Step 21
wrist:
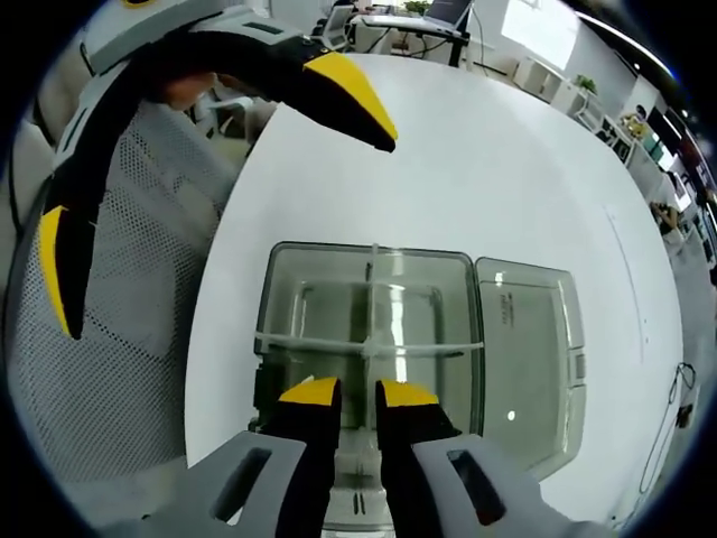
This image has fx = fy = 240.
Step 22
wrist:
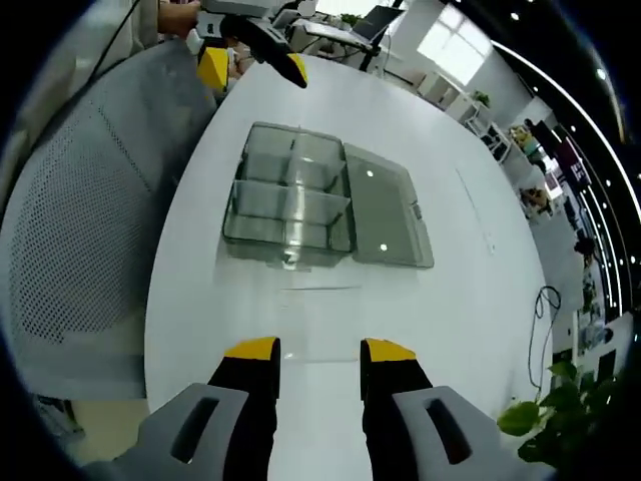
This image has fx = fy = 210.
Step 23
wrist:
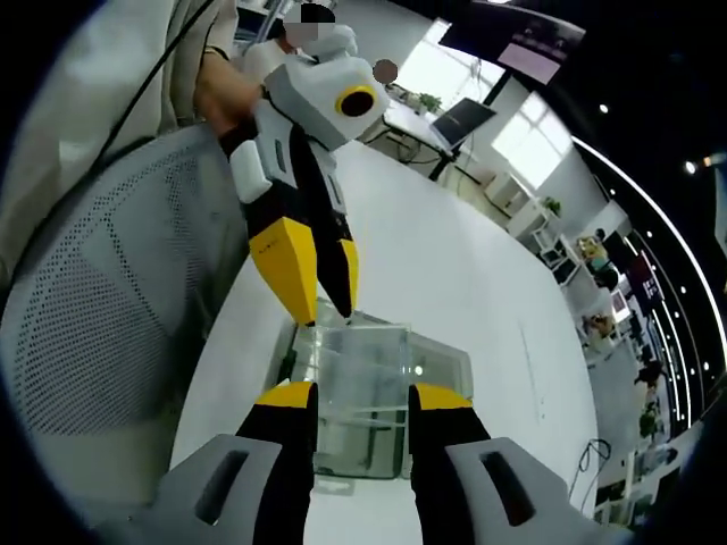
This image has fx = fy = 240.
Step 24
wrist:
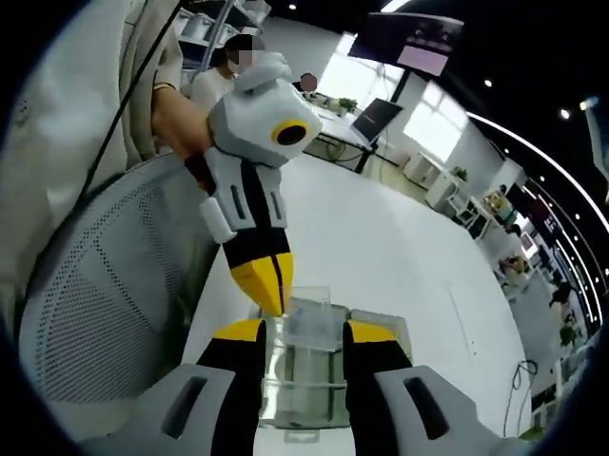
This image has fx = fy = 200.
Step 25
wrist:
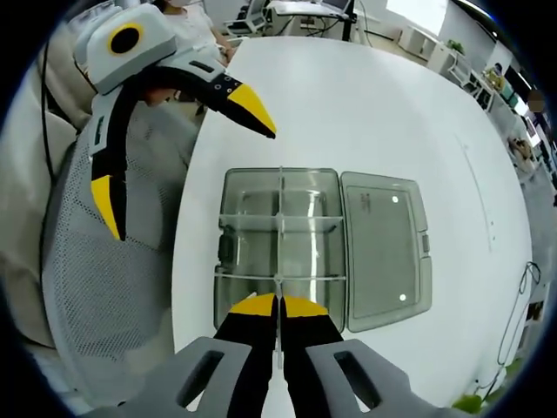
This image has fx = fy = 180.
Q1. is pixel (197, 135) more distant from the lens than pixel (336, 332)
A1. yes

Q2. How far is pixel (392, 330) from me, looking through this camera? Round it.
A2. 16 cm

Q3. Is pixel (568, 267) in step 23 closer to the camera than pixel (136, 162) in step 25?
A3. no

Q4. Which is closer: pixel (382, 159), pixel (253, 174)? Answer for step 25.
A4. pixel (253, 174)

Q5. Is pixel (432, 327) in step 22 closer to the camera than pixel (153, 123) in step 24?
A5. no

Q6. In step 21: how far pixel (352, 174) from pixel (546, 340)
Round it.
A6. 22 cm

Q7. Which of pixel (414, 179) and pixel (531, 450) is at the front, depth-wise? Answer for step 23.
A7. pixel (531, 450)

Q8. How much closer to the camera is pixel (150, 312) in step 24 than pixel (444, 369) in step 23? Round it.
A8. 10 cm

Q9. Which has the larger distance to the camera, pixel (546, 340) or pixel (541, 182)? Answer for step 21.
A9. pixel (541, 182)

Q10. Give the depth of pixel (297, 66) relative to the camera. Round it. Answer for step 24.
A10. 331 cm

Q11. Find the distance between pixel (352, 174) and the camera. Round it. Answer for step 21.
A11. 21 cm

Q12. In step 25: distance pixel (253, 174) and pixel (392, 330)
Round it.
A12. 25 cm

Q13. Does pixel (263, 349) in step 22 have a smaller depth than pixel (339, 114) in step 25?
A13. yes

